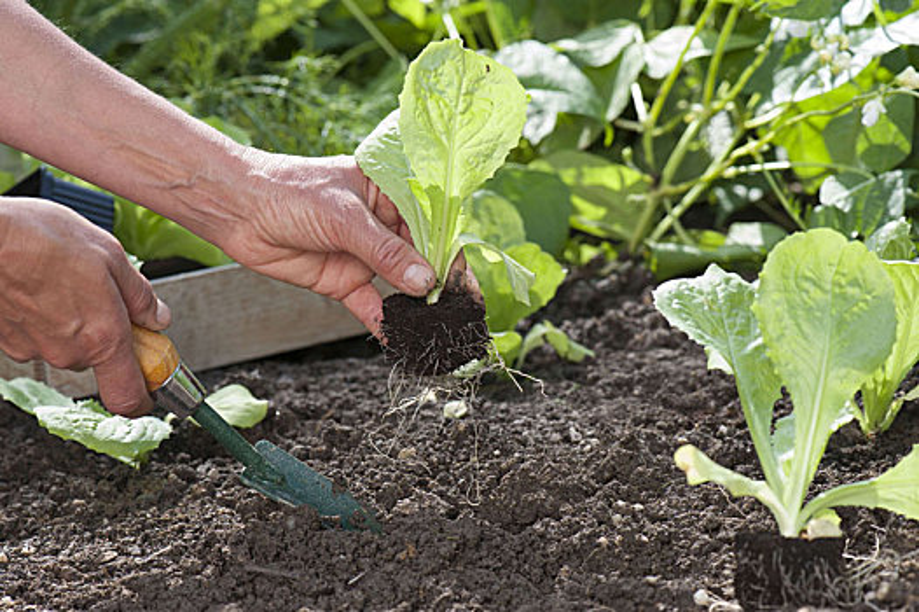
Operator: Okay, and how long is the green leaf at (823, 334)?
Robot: Maybe 5.0 inches.
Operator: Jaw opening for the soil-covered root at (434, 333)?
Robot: Approximately 2.2 inches.
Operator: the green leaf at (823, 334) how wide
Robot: Around 2.4 inches, I'd say.
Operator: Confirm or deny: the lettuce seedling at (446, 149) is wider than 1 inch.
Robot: Yes
